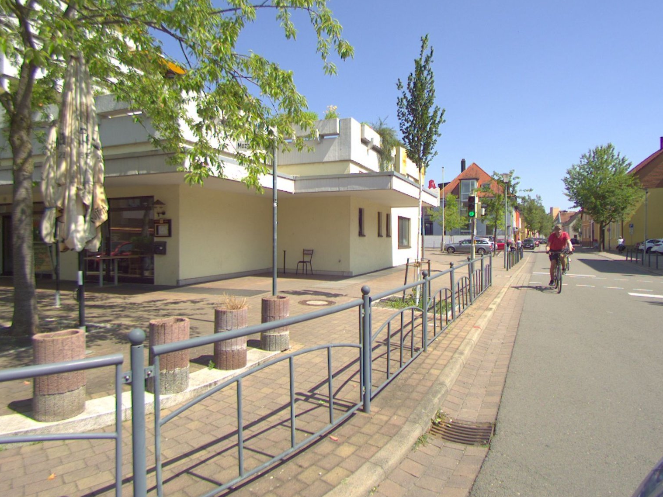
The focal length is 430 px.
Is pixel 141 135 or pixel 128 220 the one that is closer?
pixel 141 135

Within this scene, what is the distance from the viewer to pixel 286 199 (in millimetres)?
15775

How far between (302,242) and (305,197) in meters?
1.58

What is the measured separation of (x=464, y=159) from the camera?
68.1 meters

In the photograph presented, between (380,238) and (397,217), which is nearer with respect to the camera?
(380,238)

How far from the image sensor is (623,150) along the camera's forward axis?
158 feet

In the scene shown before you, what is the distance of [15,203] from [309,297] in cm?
548

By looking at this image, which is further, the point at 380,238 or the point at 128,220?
the point at 380,238

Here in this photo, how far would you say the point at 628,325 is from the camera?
7603mm

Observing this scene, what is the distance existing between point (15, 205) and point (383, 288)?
315 inches

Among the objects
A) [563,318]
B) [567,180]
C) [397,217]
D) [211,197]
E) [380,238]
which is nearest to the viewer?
[563,318]

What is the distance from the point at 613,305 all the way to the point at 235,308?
8126mm

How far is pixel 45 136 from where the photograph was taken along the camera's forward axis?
13.5m

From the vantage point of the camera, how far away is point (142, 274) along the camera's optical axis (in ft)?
49.5

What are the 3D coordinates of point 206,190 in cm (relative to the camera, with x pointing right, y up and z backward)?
(-366, 163, -1270)

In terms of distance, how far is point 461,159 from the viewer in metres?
68.2

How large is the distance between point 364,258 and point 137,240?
8.30 m

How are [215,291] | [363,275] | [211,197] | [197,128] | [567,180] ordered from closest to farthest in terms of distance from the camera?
1. [197,128]
2. [215,291]
3. [211,197]
4. [363,275]
5. [567,180]

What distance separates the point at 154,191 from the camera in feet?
39.1

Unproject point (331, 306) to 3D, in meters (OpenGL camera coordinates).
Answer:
(0.01, -1.09, -8.46)

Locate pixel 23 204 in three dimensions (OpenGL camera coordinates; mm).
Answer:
(-4322, 602, -6087)

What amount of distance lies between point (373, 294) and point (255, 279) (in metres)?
4.55

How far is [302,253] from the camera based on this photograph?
51.1ft
